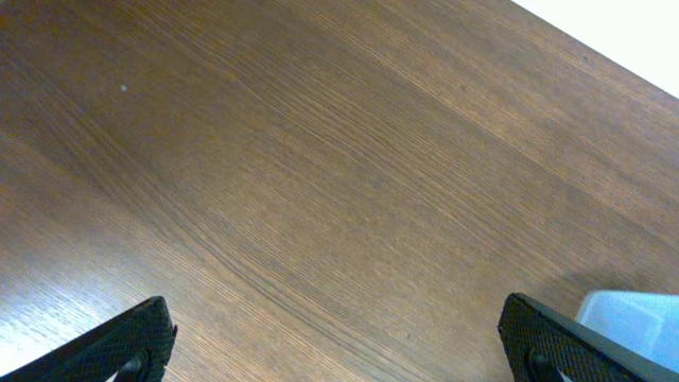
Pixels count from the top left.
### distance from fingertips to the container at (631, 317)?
about 38.7 cm

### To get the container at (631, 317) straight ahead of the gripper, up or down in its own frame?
down

